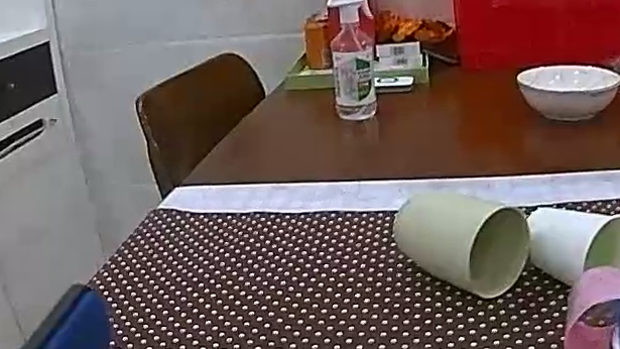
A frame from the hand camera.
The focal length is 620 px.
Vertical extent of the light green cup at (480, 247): 7.8 centimeters
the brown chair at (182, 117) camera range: 107.0 centimeters
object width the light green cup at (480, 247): 7.4 centimeters
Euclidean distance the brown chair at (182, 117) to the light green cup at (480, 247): 69.3 centimeters
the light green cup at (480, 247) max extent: 12.3 centimeters
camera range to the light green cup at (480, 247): 53.1 centimeters
